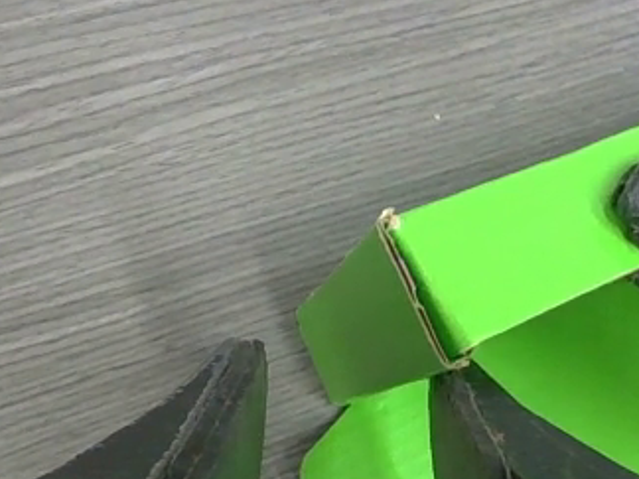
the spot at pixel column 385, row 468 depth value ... 0.183 metres
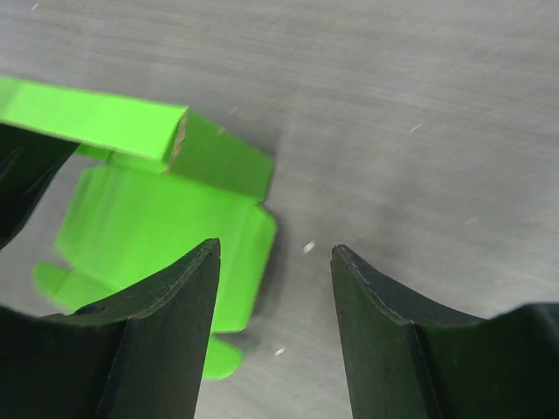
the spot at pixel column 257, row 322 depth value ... 0.200 metres
